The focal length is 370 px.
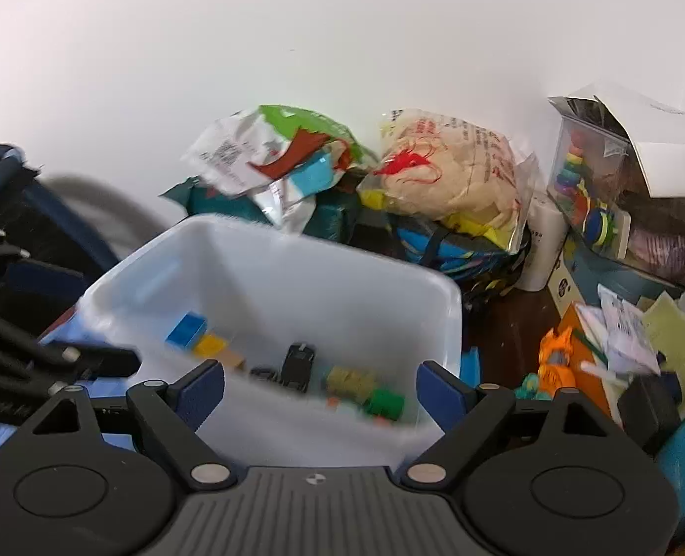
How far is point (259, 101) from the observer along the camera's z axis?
0.645 metres

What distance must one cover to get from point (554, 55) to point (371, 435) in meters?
0.654

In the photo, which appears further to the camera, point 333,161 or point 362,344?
point 333,161

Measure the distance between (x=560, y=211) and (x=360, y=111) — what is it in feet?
1.276

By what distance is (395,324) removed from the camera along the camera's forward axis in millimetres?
344

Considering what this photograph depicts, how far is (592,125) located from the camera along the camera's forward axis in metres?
0.414

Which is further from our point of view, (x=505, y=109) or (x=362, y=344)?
(x=505, y=109)

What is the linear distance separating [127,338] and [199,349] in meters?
0.146

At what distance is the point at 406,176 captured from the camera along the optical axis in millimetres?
458

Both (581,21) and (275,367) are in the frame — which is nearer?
(275,367)

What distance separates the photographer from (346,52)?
562mm

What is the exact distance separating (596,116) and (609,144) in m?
0.066

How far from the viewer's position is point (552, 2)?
1.374 feet

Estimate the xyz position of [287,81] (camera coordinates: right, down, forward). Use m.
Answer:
(-0.098, -0.367, 0.612)

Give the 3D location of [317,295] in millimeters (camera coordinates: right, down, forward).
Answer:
(-24, 17, 355)

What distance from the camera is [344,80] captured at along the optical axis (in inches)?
23.32

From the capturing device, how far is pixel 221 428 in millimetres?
244
